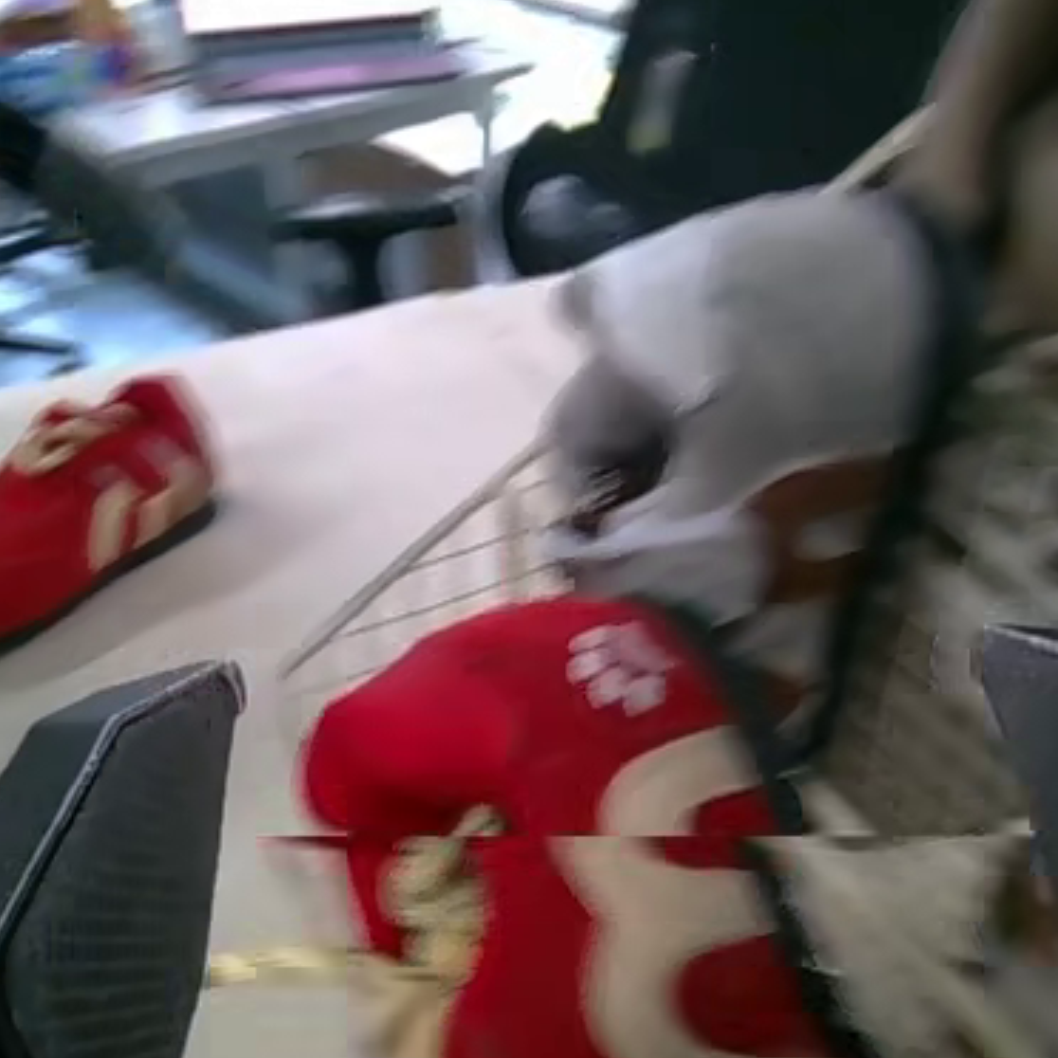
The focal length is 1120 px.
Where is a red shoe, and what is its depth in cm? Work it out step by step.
Position in the image: (103, 490)
Edge pixels: (7, 462), (91, 594)
Size in the image = sqrt((91 - 7)^2 + (594 - 462)^2) = 156 px
Real size: about 6.5 cm
Distance from the camera = focal length * real size / size in the image = 1120 * 6.5 / 156 = 46.7 cm
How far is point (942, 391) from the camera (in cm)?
20.1
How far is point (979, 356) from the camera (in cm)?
20.1
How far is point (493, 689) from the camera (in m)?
0.177
